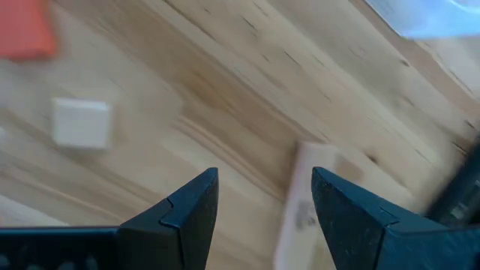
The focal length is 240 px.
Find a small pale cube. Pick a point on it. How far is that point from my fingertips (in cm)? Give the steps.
Where the fingertips would meet: pixel (267, 177), depth: about 10.9 cm
Small pale cube: pixel (81, 123), depth: about 15.9 cm
Forward = object depth - fingertip depth = 15.9 - 10.9 = 5.0 cm
Right of the fingertips: about -11.8 cm
Down from the fingertips: about -2.7 cm
Total distance = sqrt(forward^2 + right^2 + down^2) = sqrt(5.0^2 + (-11.8)^2 + (-2.7)^2) = 13.1 cm
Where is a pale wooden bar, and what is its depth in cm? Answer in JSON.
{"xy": [304, 214], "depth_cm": 20.9}
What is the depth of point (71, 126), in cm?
15.9
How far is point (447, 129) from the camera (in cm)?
24.1
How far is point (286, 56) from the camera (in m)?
0.195
